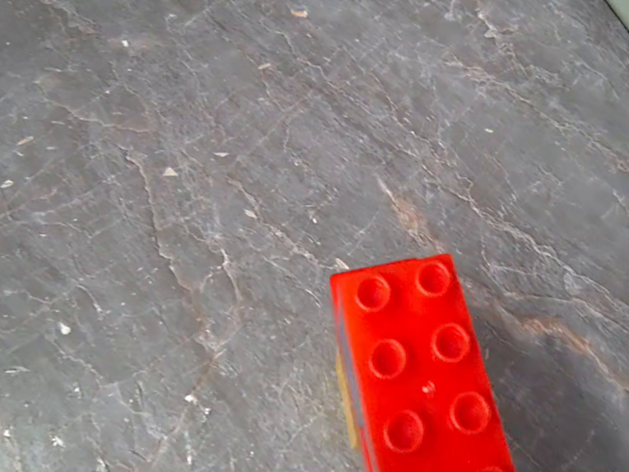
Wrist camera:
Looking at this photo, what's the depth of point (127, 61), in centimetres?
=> 30 centimetres.
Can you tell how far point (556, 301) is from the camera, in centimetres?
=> 24 centimetres.
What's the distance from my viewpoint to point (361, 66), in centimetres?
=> 30 centimetres.
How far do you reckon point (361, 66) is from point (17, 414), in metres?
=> 0.21 metres.
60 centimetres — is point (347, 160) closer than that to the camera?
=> Yes.
